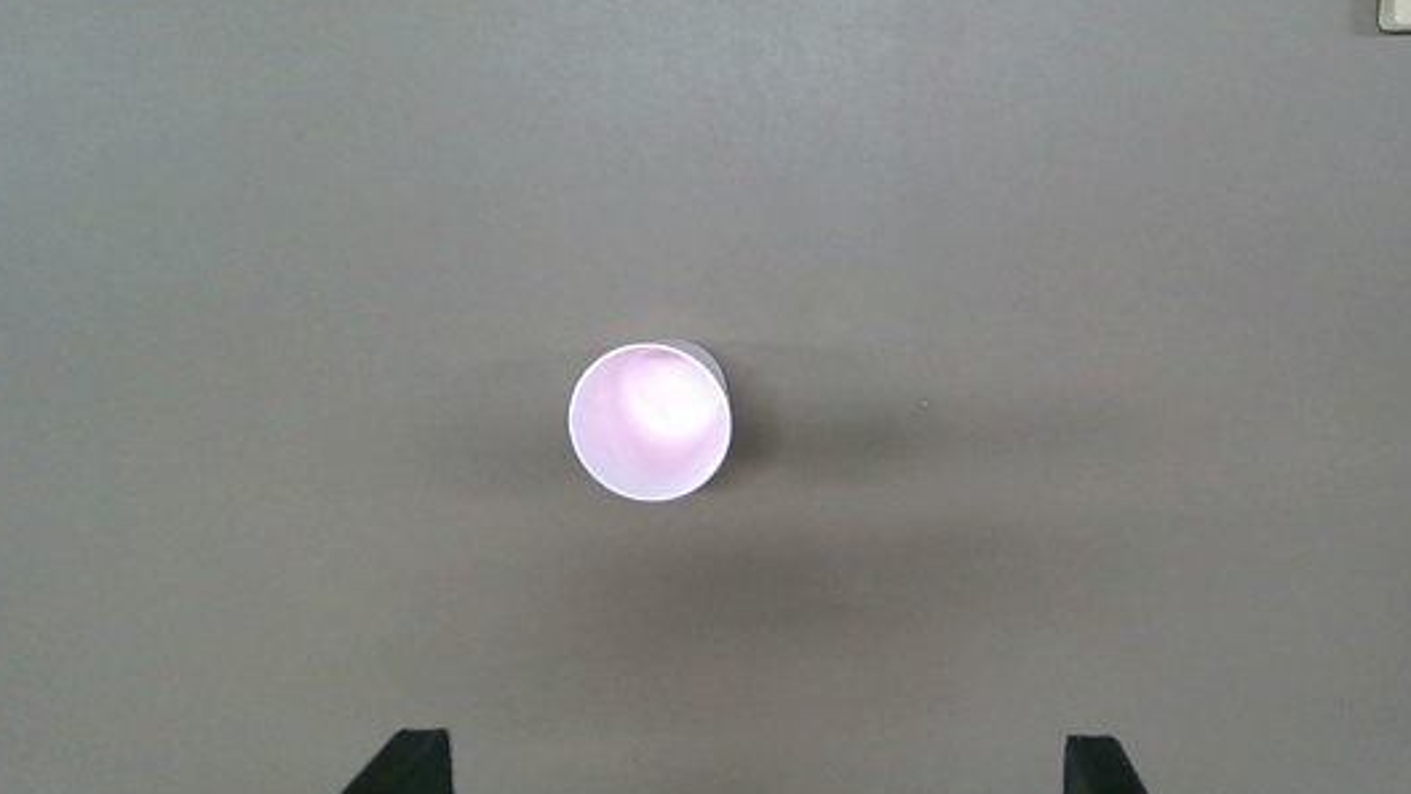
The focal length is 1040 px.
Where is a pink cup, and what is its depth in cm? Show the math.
Location: (650, 407)
Edges: (650, 343), (650, 501)
Apparent size = 501 − 343 = 158 px
Real size ≈ 8.1 cm
Depth = focal length × real size / apparent size = 1040 × 8.1 / 158 = 53.3 cm
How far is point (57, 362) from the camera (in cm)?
55.7
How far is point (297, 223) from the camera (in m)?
0.546
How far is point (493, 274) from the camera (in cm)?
55.2
